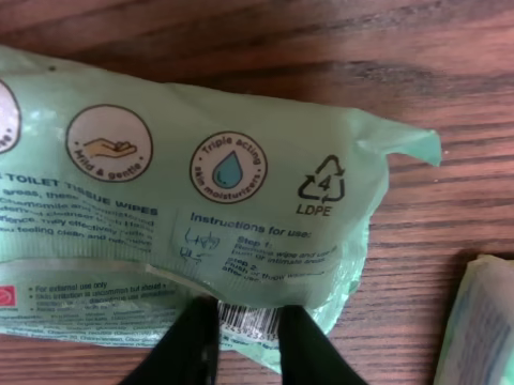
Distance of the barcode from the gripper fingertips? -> It measures 0.004 metres.
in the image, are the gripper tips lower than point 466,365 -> No.
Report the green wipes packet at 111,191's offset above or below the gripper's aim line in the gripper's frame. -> Nudge it 0.038 metres up.
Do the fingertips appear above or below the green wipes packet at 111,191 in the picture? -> In the picture, the fingertips are below the green wipes packet at 111,191.
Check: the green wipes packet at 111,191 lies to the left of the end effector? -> yes
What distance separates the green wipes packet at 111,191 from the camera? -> It's about 0.078 metres away.
